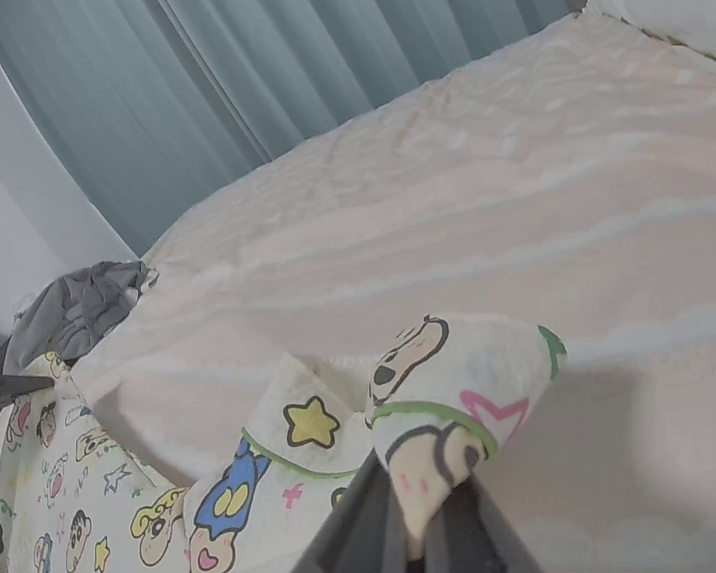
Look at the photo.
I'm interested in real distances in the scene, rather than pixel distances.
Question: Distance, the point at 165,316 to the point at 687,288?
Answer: 59.4 cm.

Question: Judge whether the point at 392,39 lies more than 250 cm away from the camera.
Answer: No.

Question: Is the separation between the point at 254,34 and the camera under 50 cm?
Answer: No.

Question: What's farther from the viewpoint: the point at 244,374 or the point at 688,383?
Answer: The point at 244,374.

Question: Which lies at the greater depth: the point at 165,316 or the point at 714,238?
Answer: The point at 165,316.

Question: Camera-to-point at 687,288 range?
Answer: 12.3 cm.

